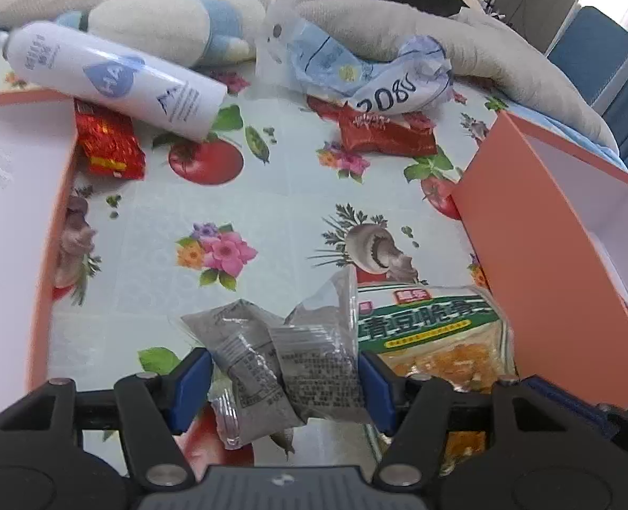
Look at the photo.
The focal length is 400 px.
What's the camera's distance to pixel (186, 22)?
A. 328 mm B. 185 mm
A
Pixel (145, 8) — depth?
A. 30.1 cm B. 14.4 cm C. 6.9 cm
A
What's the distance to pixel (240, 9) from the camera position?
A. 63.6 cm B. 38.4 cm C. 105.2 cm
B
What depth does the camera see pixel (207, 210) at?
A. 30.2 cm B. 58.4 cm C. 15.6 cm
A
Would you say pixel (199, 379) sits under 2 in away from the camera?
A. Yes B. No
B
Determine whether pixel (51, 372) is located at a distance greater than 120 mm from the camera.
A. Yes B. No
A
